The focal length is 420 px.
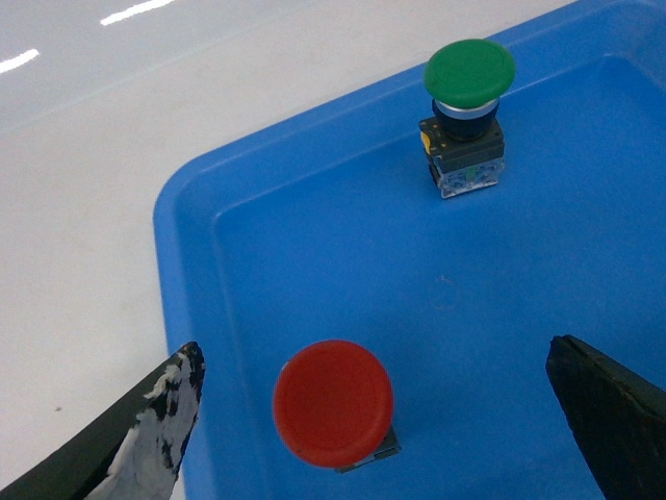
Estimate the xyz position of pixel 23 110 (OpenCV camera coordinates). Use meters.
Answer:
(-0.287, -0.136, 0.374)

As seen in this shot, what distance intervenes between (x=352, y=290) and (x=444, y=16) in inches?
9.16

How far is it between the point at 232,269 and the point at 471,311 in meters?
0.136

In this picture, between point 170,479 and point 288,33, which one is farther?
point 288,33

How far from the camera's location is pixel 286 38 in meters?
0.344

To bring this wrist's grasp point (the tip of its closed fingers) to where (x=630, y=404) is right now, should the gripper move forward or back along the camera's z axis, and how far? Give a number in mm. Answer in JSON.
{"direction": "back", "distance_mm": 24}

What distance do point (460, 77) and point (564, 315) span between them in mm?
119

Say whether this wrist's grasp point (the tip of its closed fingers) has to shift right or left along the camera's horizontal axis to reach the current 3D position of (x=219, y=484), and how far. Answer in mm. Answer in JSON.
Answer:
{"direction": "left", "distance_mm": 58}

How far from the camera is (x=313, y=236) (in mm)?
245

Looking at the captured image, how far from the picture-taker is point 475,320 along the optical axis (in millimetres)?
204

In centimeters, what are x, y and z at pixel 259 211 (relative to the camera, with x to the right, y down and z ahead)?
(-5.2, -3.1, 26.1)

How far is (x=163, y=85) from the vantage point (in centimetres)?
34.9

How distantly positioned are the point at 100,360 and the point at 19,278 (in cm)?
10.1

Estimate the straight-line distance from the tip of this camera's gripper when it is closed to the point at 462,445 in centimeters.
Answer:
10.7

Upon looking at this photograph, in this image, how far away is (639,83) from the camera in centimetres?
24.6

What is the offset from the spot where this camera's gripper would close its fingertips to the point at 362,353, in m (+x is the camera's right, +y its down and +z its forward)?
(-0.002, 0.006, 0.031)

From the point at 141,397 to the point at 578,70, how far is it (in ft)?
0.976

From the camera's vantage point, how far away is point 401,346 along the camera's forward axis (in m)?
0.205

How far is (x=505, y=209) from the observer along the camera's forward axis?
22.7 cm

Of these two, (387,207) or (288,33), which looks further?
(288,33)

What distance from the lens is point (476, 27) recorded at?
0.302m

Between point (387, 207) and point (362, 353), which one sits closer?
point (362, 353)

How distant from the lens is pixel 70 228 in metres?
0.293

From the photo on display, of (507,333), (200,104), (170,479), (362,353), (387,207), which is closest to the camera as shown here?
(170,479)

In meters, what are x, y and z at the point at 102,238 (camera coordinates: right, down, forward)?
(-0.163, -0.016, 0.282)

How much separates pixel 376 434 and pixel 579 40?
261 millimetres

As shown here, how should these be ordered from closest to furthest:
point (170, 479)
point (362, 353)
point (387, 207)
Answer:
point (170, 479), point (362, 353), point (387, 207)
